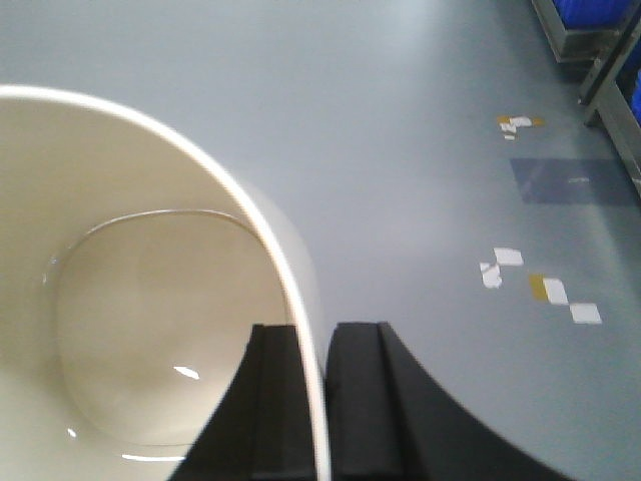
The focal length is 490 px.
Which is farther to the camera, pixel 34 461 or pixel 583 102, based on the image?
pixel 583 102

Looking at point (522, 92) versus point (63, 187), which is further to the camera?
point (522, 92)

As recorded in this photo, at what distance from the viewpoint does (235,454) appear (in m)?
0.076

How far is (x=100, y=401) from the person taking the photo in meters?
0.196

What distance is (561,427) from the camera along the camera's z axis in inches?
40.91

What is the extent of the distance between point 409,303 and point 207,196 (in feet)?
3.666

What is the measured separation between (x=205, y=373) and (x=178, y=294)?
1.32 inches

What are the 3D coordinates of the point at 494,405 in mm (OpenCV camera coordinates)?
(374, 389, 1074)

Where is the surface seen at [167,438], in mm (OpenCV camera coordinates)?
(-59, 83, 193)

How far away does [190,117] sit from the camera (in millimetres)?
1627

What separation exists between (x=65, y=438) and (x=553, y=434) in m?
1.080

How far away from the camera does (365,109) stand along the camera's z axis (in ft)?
5.494

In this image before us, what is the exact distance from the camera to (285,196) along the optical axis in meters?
1.434

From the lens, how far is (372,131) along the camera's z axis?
5.292ft

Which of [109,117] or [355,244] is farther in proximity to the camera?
[355,244]

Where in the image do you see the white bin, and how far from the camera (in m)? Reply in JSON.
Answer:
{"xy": [131, 302], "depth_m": 0.199}

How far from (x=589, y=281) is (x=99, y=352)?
132.0 cm

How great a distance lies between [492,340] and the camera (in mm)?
1173
